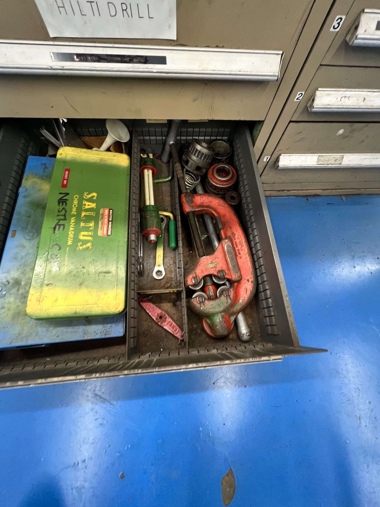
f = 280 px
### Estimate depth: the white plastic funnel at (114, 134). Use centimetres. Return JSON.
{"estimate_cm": 71.5}

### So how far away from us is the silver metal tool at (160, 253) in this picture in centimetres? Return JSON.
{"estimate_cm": 70.8}

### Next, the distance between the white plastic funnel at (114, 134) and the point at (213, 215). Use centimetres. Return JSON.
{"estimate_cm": 32.2}

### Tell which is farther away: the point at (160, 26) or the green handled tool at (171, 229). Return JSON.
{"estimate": "green handled tool at (171, 229)"}

